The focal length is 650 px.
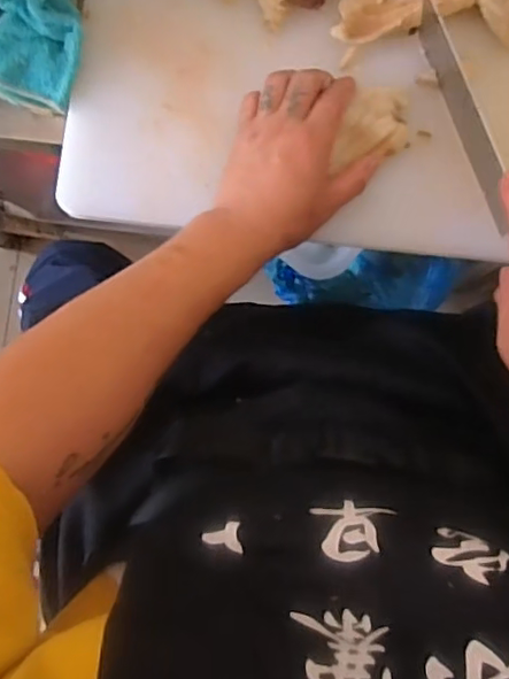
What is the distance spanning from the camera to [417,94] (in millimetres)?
518

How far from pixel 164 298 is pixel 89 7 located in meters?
0.279

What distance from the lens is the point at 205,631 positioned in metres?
0.250

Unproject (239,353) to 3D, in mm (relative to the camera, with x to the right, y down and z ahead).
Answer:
(-11, 10, 575)

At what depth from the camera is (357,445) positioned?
421 millimetres

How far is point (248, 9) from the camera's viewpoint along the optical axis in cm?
52.6

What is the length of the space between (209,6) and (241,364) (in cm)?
30.0

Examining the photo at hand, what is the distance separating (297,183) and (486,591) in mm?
289

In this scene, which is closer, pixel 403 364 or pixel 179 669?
pixel 179 669

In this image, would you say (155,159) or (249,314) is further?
(249,314)

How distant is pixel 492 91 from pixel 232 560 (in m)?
0.423

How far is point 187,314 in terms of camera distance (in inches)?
16.58

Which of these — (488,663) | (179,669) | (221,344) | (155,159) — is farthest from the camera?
(221,344)

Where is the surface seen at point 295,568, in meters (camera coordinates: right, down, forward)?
(0.020, 0.103, 0.304)

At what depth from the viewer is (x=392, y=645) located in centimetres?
27.6

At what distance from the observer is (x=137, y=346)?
397 mm

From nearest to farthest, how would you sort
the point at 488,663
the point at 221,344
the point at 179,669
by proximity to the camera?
the point at 179,669 → the point at 488,663 → the point at 221,344

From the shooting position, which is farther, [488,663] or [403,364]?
[403,364]

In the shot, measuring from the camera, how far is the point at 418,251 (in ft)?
1.707

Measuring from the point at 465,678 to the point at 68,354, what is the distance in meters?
0.254

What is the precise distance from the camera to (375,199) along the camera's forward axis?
0.520m

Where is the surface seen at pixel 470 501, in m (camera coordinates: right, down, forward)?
(0.131, 0.096, 0.389)

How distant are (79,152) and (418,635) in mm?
419
